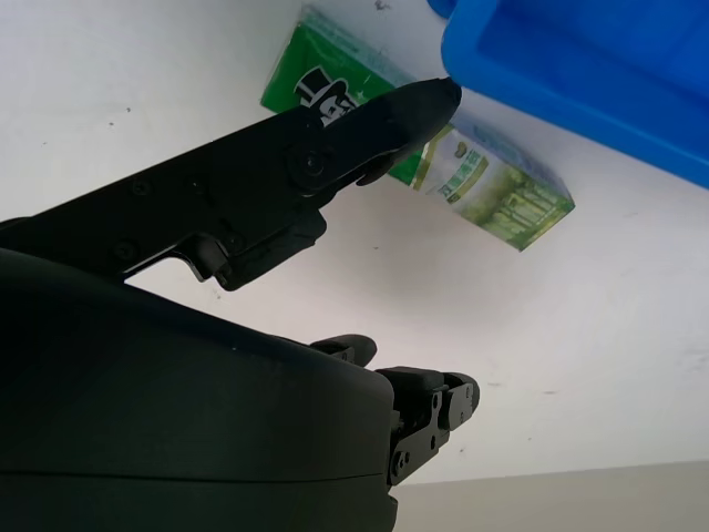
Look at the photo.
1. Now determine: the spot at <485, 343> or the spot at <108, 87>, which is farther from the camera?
the spot at <485, 343>
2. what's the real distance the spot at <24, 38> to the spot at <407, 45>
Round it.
0.16m
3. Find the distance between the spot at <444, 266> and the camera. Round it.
0.27m
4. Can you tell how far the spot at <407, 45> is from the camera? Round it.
0.18m
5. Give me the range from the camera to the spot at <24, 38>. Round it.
0.18m
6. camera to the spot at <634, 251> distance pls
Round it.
0.25m
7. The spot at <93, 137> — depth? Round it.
0.21m
